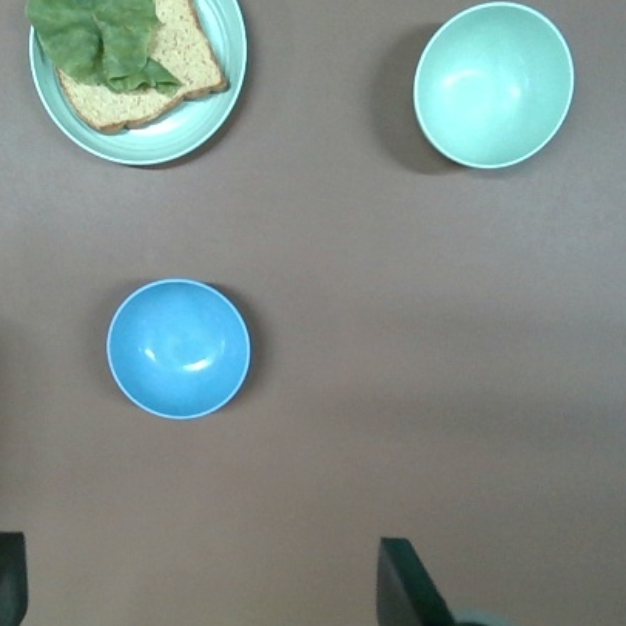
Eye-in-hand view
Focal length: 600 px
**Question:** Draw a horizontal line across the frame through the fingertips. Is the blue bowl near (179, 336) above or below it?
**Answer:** The blue bowl near (179, 336) appears above the fingertips in the frame.

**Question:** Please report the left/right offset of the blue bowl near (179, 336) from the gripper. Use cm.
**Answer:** Looks like 5.2 cm left.

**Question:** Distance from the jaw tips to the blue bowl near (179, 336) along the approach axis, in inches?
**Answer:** Something like 17.4 in.

